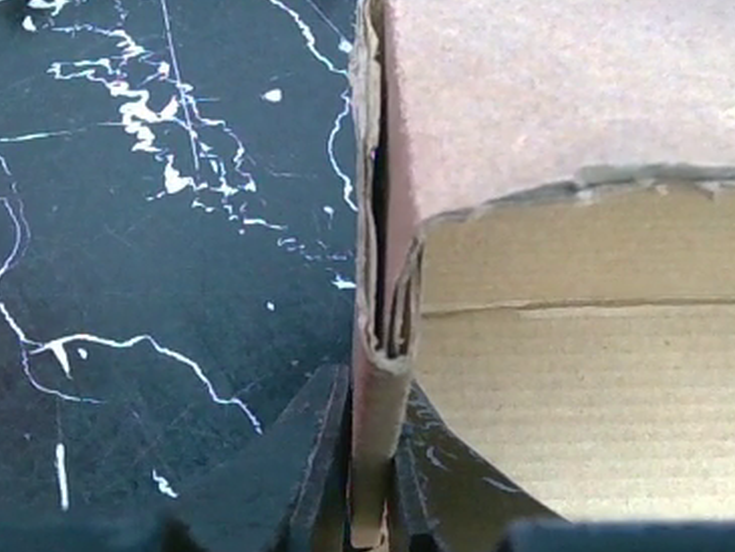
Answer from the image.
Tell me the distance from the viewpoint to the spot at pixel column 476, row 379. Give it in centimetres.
16.5cm
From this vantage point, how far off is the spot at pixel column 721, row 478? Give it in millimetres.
157mm
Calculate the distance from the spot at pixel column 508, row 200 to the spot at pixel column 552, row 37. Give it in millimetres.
28mm
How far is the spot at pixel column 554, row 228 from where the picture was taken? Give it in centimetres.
15.2cm
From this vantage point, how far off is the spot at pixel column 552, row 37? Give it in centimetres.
8.5cm
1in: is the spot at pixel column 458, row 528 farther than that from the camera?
yes
